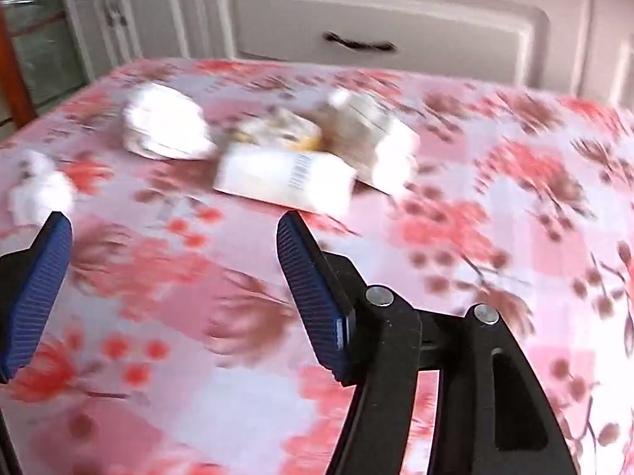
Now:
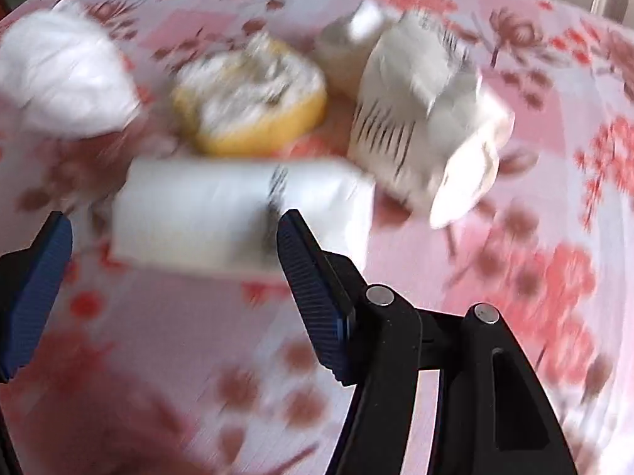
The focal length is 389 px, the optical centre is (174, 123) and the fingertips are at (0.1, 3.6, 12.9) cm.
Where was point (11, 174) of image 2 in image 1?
[123, 185]
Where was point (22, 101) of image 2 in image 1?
[148, 134]
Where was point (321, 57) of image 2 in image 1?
[317, 118]
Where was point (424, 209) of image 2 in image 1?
[373, 180]
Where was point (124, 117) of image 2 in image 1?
[204, 149]
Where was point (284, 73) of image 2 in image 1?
[297, 125]
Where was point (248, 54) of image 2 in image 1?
[276, 116]
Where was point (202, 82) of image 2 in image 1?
[251, 128]
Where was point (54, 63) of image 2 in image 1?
[169, 114]
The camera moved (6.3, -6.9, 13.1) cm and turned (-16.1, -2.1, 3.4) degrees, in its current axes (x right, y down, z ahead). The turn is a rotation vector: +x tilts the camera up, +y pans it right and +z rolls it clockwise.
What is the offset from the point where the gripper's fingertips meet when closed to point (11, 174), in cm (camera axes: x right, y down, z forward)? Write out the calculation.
In image 1: (123, 185)
Lens distortion: too large to triangulate
Depth by eye ≈ 21.1 cm
Right of the camera ≈ -9.5 cm
Down from the camera ≈ 3.0 cm
From the fingertips = (right, down, depth) − fingertips = (-9.5, 3.0, 21.1) − (0.1, 3.6, 12.9) = (-9.6, -0.6, 8.2) cm
Between the fingers? no
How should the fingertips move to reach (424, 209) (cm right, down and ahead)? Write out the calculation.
In image 1: (373, 180)
Lens distortion: large, but it has little effect on this depth
With the camera's turn undone = (373, 180) rotated by (16.1, 2.1, -3.4) degrees = (392, 57)
Parallax in y = 57 − 209 = -152 px
Pixels from centre = 57 − 123 = -66 px
Depth = (focal length × move down − pixels from centre × move ahead) / parallax = (389 × (-6.9) − (-66) × 13.1) / (-152) = (-2684.1 − (-864.6)) / (-152) = -1819.5 / (-152) = 12.0 cm
Right of the camera ≈ 9.3 cm
Down from the camera ≈ 3.2 cm
From the fingertips = (right, down, depth) − fingertips = (9.3, 3.2, 12.0) − (0.1, 3.6, 12.9) = (9.2, -0.4, -0.9) cm
Between the fingers? no
